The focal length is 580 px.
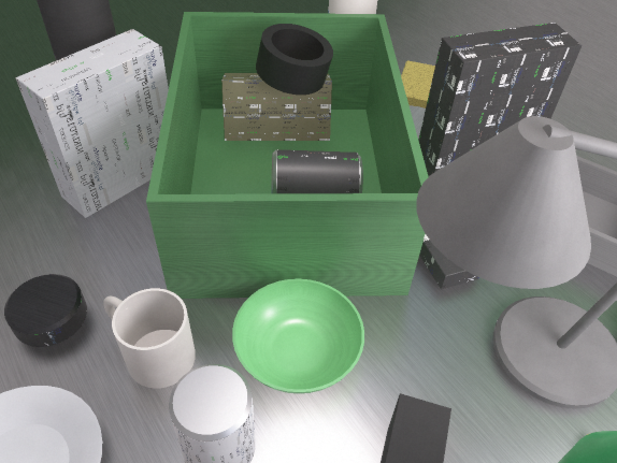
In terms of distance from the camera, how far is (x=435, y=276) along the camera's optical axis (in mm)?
750

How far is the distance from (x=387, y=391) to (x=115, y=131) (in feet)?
1.563

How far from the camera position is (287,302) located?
0.702 m

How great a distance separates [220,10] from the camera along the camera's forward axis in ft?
3.997

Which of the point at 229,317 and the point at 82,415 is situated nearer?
the point at 82,415

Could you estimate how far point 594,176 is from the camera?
0.852m

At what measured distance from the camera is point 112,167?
2.598 ft

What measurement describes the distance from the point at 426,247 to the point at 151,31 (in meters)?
0.737

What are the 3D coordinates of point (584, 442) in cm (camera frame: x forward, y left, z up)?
(41.6, -19.8, -15.1)

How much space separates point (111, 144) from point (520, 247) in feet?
1.821

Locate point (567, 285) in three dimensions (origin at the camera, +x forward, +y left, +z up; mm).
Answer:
(758, -338, -70)

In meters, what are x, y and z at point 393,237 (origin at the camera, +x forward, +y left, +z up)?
(0.654, -0.096, -0.007)

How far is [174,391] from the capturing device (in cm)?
51.9

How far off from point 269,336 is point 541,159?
0.387 metres

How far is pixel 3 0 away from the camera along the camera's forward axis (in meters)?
1.211

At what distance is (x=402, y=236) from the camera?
65.3cm

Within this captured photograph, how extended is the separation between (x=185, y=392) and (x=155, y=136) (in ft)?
1.397

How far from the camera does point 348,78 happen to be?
3.114 feet

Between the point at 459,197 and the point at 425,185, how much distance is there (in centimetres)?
5.5
